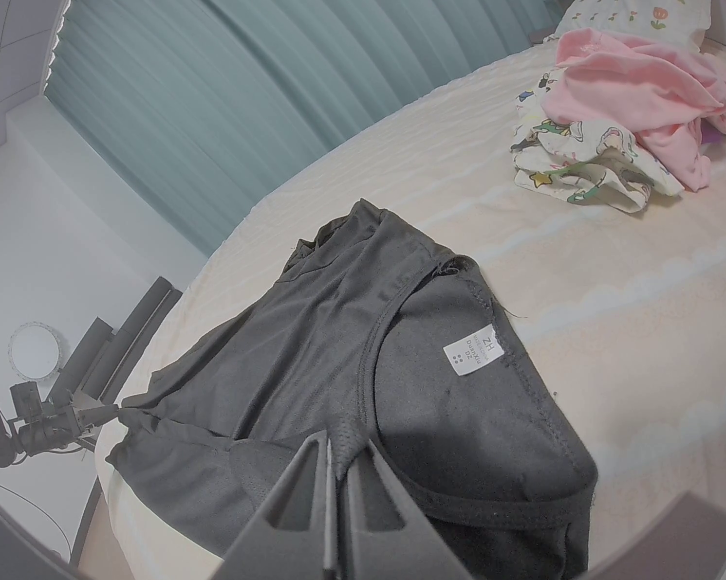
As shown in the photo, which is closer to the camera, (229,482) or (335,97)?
(229,482)

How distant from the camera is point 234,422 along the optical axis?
19.8 centimetres

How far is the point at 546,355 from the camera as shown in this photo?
0.379ft

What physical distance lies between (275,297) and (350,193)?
0.858ft

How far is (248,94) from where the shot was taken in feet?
3.76

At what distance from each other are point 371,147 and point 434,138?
285 millimetres

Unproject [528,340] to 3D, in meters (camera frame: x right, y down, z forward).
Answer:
(0.092, 0.027, 0.127)

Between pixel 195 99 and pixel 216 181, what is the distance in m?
0.60

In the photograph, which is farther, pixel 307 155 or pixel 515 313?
pixel 307 155

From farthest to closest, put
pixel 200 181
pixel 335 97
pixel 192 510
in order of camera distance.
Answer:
pixel 200 181
pixel 335 97
pixel 192 510

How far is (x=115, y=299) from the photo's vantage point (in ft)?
4.45

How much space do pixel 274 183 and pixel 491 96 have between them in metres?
1.46

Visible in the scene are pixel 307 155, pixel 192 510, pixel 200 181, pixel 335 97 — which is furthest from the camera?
pixel 200 181

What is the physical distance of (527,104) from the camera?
0.856ft

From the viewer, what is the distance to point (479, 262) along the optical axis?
185mm

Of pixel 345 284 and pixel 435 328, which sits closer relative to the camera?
pixel 435 328

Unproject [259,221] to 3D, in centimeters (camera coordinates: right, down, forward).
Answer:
(-37.7, -25.6, 86.7)

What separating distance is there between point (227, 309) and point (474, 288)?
435 mm

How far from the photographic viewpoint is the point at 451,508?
0.09 metres

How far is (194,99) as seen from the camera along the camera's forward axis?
113.4 centimetres

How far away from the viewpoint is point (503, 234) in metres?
0.19

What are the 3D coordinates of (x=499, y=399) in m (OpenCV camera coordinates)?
(0.070, 0.054, 0.115)

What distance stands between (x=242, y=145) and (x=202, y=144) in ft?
1.04
